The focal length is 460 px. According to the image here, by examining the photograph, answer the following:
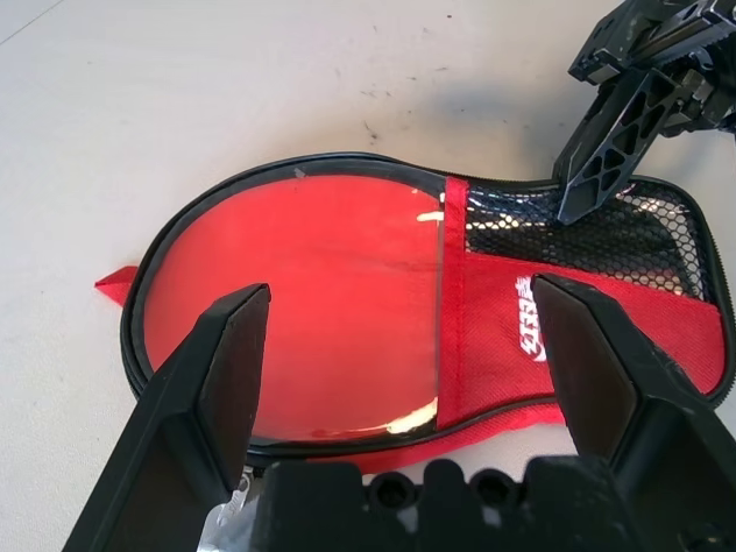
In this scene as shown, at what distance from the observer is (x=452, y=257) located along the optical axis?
24.5 centimetres

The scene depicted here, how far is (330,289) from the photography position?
248mm

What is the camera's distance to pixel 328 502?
0.061 m

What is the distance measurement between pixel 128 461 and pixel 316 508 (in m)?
0.030

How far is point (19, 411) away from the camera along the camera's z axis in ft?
0.746

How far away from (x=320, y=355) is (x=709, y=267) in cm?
20.5

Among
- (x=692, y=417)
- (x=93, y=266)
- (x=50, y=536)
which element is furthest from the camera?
(x=93, y=266)

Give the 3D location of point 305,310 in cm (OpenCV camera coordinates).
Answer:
(-3.3, 1.8, 24.3)

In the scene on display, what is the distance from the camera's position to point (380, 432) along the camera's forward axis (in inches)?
8.29

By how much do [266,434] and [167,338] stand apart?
75mm

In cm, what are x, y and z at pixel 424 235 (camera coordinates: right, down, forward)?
(3.1, -2.2, 25.4)

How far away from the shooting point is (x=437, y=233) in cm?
25.3

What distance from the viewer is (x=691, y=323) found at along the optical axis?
21.9 centimetres

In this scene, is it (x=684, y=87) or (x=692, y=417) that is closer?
(x=692, y=417)

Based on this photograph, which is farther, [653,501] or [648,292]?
[648,292]

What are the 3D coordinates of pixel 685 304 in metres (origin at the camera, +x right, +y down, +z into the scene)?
(0.155, 0.014, 0.223)

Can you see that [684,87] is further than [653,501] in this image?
Yes

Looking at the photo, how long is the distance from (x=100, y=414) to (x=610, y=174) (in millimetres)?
284

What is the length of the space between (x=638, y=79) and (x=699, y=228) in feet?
0.285

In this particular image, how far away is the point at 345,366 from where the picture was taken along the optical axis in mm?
228

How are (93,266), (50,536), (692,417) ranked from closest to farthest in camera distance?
(692,417)
(50,536)
(93,266)

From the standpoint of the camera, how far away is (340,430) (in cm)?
21.3

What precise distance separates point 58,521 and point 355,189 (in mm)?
213
